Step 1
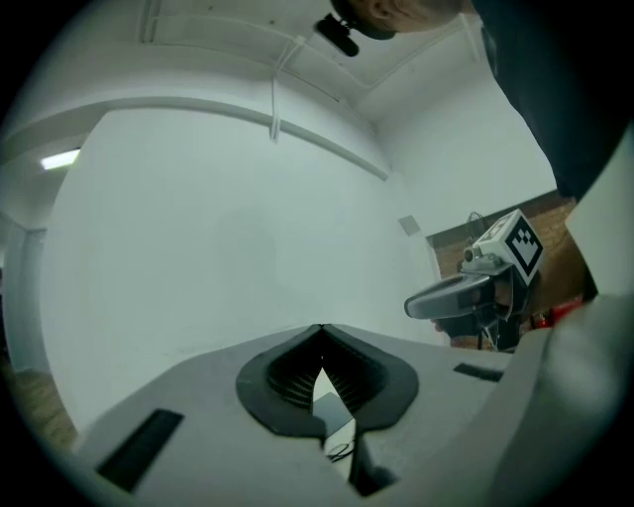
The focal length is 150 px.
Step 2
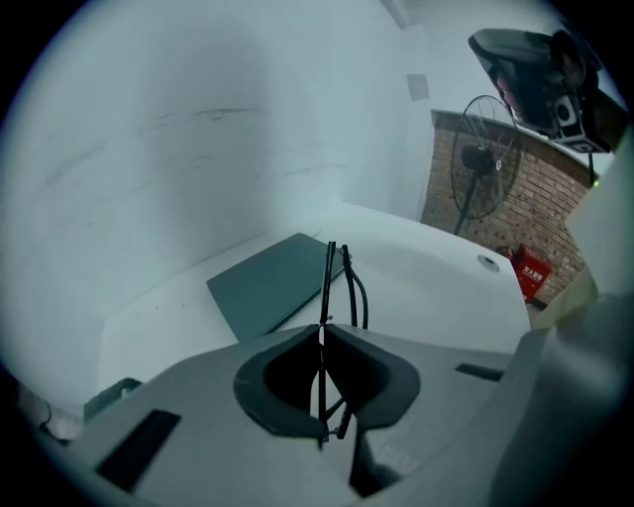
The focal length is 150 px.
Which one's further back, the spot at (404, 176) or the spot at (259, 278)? spot at (404, 176)
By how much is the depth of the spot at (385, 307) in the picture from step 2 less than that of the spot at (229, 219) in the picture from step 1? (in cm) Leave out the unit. 31.3
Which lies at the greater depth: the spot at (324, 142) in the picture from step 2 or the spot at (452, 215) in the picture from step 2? spot at (452, 215) in the picture from step 2
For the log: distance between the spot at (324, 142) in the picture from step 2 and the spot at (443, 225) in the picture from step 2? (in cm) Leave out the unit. 151.6
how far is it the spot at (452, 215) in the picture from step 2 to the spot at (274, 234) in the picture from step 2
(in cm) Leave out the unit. 164.8
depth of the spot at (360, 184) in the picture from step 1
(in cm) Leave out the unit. 112.4
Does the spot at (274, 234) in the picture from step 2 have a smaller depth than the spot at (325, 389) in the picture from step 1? Yes
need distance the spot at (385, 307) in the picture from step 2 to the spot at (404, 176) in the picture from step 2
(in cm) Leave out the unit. 132.9
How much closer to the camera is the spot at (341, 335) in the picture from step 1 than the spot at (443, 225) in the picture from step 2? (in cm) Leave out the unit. 115.3
